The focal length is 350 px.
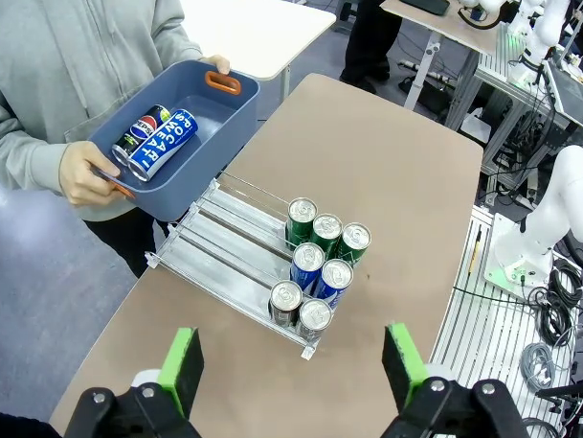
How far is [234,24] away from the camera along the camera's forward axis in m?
1.215

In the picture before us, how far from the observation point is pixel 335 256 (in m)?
0.634

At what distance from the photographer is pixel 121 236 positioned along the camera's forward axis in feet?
3.088

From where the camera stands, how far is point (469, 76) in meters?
1.870

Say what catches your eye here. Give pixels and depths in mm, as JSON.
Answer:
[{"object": "Pocari Sweat can", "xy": [165, 145], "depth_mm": 529}, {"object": "dark can", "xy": [141, 126], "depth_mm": 538}]

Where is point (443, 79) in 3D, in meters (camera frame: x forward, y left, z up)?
(2.545, -1.277, 1.181)

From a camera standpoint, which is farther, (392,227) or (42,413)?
(42,413)

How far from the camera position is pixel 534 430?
2.034ft

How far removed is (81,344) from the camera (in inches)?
53.67

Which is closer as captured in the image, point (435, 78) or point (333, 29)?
point (435, 78)

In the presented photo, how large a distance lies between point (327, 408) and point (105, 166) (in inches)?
21.70

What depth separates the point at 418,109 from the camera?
243.6cm

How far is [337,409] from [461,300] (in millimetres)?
475

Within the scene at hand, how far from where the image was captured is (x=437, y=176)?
86.0 cm

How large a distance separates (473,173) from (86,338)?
5.674 feet

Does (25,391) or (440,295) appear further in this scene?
(25,391)

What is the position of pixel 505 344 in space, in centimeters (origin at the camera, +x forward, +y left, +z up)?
(76.0, -57.8, -33.6)

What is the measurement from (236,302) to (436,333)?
1.350 feet
